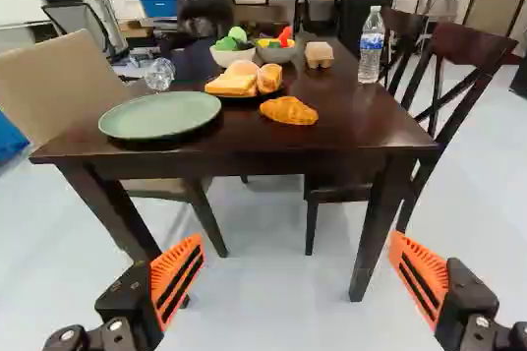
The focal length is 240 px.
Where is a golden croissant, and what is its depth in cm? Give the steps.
Pixel: (289, 111)
Endpoints: (287, 124), (290, 95)
Span in the image = sqrt((290 - 287)^2 + (124 - 95)^2) = 29 px
Actual span ≈ 6.5 cm
Distance = focal length * actual span / span in the image = 240 * 6.5 / 29 = 53.8 cm
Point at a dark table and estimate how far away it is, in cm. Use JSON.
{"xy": [358, 123], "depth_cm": 52.3}
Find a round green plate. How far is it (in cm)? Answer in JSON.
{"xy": [161, 115], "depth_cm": 55.1}
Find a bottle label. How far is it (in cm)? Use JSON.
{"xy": [370, 41], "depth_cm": 65.9}
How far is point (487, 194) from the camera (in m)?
1.374
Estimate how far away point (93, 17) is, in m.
2.099
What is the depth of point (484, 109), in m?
2.296
